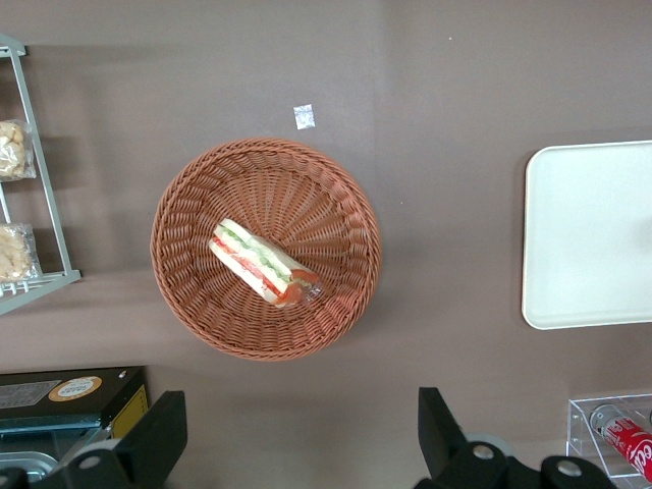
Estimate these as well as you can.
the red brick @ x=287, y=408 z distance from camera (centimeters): no red brick in this image
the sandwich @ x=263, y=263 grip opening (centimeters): 5
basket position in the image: x=195, y=195
